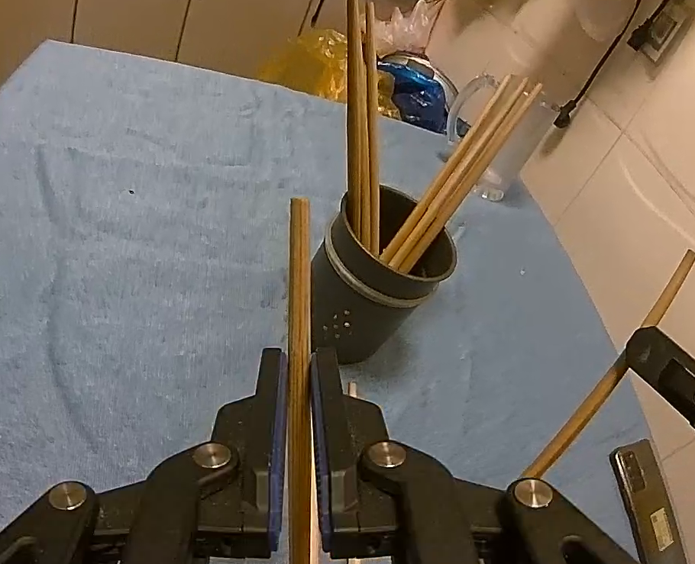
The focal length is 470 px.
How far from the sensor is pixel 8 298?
244 mm

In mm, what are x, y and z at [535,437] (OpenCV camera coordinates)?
(158, 131, 356)

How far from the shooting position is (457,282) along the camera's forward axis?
446 mm

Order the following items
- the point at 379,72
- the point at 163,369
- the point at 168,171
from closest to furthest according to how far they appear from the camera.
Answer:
the point at 163,369, the point at 168,171, the point at 379,72

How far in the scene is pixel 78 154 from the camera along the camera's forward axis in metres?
0.346

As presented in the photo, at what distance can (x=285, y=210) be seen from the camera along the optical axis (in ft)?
1.345

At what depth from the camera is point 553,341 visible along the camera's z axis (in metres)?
0.450

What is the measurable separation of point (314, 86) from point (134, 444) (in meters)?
0.711

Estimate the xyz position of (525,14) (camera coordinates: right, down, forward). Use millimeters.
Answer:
(408, -572, 858)

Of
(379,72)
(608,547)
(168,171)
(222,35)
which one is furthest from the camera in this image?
(222,35)

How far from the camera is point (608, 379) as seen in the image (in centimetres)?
16.5

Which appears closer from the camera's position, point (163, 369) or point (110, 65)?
point (163, 369)

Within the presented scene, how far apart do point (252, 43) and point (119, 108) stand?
3.581ft

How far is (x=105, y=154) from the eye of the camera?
36.0 centimetres

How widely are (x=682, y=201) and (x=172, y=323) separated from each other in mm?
655

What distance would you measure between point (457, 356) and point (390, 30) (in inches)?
42.78

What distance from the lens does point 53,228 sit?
0.292m

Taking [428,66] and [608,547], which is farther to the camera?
[428,66]

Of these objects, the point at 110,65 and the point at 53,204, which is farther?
the point at 110,65

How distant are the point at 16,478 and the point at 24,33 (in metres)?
1.544

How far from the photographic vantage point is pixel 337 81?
77.0cm

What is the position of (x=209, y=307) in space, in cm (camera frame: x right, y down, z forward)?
(-9.4, 1.8, 31.2)

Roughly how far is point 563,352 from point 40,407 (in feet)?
1.482
